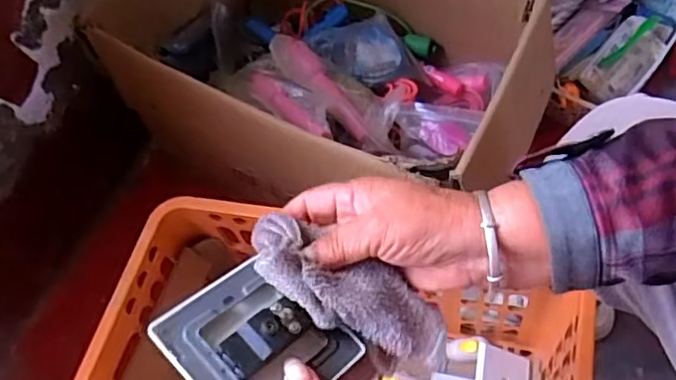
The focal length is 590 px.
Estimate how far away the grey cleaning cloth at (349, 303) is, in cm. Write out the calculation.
Edges: (251, 238), (445, 348)
True size ≈ 13.3 cm
Size in the image = √((445 - 251)² + (348 - 238)²) = 223 px
Depth = focal length × true size / size in the image = 590 × 13.3 / 223 = 35.2 cm
